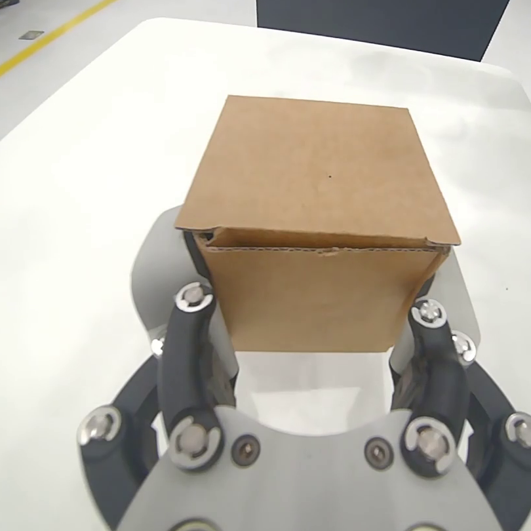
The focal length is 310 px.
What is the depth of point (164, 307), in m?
0.084
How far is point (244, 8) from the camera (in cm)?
225.5
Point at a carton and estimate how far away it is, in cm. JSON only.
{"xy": [314, 213], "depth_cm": 9.1}
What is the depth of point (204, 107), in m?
0.357
